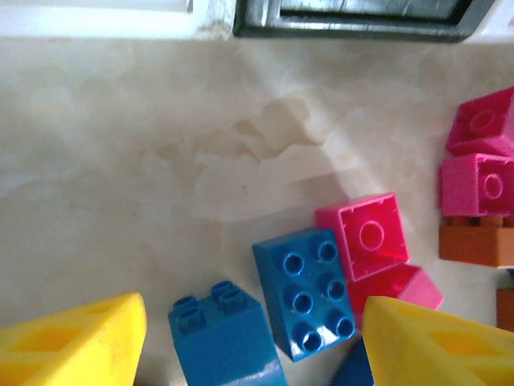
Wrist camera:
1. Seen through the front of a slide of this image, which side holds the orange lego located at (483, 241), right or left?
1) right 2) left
1) right
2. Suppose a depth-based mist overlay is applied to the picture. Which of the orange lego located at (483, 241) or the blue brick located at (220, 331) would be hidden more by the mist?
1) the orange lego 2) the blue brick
1) the orange lego
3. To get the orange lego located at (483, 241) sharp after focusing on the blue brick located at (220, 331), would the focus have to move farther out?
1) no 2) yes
2) yes
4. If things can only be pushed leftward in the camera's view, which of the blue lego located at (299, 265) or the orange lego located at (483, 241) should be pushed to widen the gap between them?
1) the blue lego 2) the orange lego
1) the blue lego
